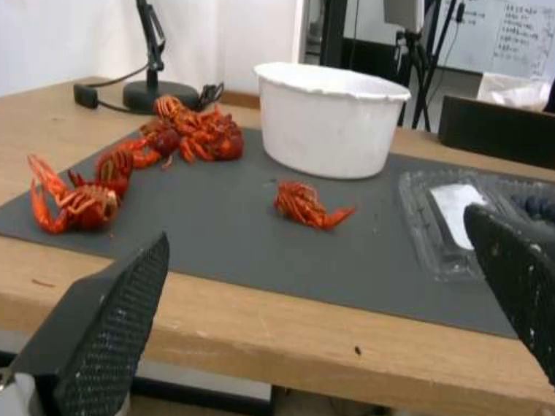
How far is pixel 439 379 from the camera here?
21.5 centimetres

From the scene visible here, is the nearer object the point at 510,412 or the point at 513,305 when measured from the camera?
the point at 513,305

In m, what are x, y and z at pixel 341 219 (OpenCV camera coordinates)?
(0.060, 0.008, 0.342)

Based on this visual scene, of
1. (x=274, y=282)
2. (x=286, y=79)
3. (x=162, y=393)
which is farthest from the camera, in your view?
(x=162, y=393)

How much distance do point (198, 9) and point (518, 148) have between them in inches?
27.27

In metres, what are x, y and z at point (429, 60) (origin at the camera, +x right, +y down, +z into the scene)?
(0.789, -0.575, 1.834)

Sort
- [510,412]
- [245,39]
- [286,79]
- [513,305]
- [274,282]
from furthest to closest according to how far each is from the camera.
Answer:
[245,39] > [286,79] > [274,282] > [510,412] > [513,305]

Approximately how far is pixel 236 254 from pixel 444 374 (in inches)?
6.59

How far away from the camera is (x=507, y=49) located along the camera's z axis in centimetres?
229.5

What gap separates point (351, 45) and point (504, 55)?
1.006 m

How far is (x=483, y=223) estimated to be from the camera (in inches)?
4.24

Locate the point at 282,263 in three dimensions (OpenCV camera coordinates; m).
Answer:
(0.003, 0.035, 0.296)

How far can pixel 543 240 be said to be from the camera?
0.090 m

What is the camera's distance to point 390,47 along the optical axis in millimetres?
2491

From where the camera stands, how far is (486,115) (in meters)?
0.674

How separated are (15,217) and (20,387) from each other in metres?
0.304

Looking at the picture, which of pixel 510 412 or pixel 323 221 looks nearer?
pixel 510 412

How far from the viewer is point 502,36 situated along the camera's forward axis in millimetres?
2275

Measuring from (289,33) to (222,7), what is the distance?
16.2 cm

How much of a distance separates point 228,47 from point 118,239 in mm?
537

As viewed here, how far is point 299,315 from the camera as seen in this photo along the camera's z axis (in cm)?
24.8

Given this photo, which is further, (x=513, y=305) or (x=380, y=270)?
(x=380, y=270)

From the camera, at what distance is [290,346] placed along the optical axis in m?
0.225
